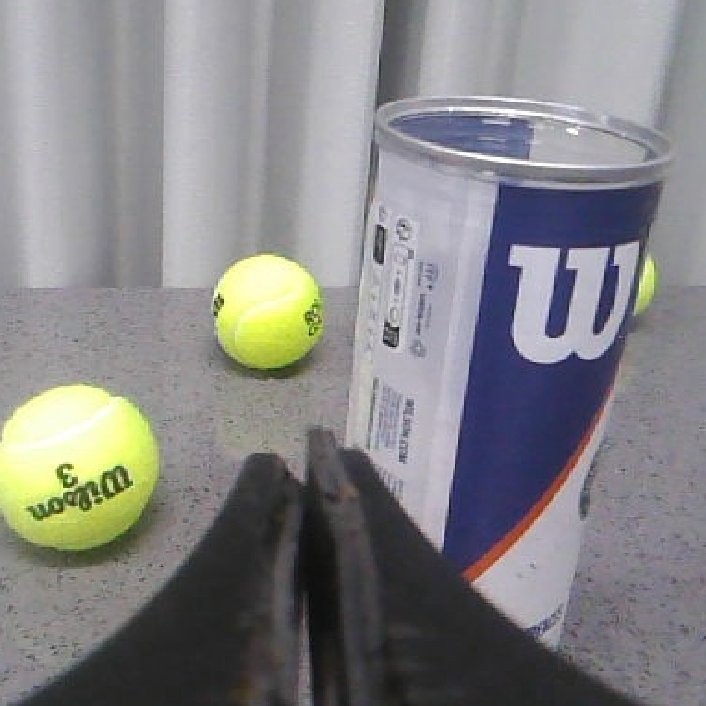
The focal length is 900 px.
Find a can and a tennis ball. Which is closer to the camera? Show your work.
Can: pixel (511, 206), depth ≈ 20.4 cm
Tennis ball: pixel (74, 457), depth ≈ 35.7 cm
Compare the depths: 20.4 < 35.7
Answer: can
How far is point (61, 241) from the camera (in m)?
0.63
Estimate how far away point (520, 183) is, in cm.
20.1
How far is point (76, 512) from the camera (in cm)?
35.7
